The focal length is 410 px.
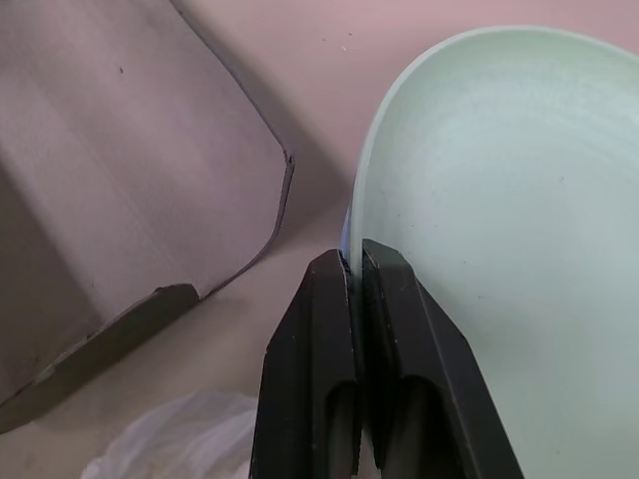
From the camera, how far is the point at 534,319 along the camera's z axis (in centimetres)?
11.7

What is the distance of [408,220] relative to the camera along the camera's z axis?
0.118 m

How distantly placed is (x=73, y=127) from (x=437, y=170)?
13.7 centimetres

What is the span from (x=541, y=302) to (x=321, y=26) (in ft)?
0.519

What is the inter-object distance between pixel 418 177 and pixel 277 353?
0.259 feet

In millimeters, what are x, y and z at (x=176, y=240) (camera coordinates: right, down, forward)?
(-51, 0, 142)

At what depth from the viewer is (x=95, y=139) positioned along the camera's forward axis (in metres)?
0.154

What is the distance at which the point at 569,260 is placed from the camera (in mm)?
131

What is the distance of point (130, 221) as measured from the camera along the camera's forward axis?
0.143m

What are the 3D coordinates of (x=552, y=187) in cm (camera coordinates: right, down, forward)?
(8.3, -1.8, 14.4)

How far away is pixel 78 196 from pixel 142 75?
0.058m

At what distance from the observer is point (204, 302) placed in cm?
13.3

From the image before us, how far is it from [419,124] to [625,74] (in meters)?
0.092

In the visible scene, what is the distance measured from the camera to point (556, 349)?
0.115 m

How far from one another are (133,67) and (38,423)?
135 millimetres

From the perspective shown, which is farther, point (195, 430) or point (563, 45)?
point (563, 45)

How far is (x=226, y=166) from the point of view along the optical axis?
155 mm

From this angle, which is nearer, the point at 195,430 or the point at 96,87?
the point at 195,430

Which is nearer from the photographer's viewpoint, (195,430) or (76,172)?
(195,430)

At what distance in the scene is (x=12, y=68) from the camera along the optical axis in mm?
156

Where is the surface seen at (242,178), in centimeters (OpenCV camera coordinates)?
(-3.0, -2.3, 15.4)
